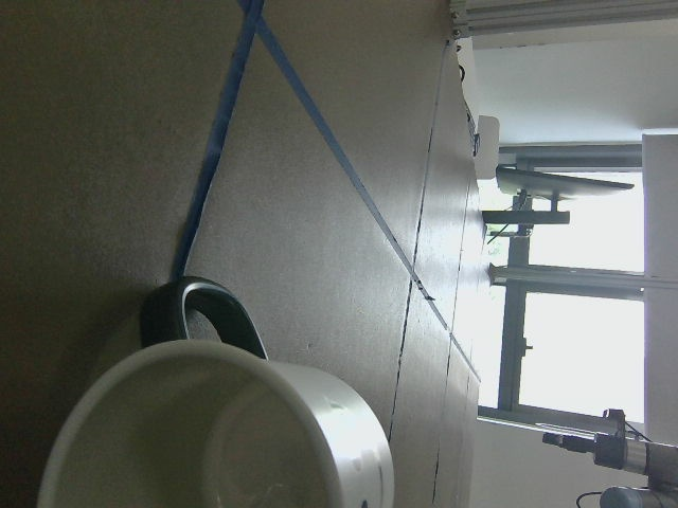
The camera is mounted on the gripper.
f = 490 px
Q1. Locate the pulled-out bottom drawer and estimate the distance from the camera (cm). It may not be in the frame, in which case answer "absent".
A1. absent

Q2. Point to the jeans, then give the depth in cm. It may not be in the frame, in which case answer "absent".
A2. absent

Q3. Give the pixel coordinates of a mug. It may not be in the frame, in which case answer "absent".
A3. (212, 440)

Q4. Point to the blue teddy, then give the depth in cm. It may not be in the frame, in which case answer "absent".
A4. absent

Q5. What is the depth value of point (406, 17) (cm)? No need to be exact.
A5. 50

